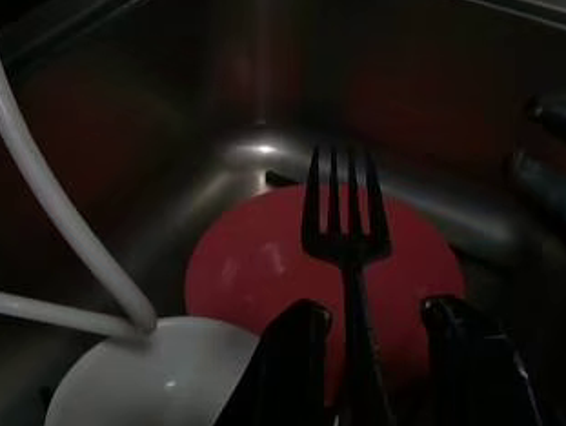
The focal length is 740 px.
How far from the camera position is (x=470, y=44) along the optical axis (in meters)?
0.524

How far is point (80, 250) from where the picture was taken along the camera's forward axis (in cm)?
30.7

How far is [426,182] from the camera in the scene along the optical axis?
59.7cm

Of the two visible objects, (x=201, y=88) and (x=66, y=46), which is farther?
(x=201, y=88)

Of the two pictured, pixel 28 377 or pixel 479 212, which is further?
pixel 479 212

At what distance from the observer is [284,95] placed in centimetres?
59.8

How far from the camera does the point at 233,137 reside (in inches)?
23.96

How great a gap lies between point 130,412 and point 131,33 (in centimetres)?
24.3

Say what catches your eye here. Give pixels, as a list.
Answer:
- fork (348, 246)

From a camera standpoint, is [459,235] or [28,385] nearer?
[28,385]

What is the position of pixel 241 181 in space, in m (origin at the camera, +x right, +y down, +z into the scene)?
(-0.035, -0.026, 0.613)

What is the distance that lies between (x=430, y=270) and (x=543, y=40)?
17.7 centimetres

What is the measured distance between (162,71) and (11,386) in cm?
23.5

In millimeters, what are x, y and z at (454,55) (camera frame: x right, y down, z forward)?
(124, -114, 533)

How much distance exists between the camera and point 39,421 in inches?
17.90

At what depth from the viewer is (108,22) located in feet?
1.550

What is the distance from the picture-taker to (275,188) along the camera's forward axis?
2.032 ft

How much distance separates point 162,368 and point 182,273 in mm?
100
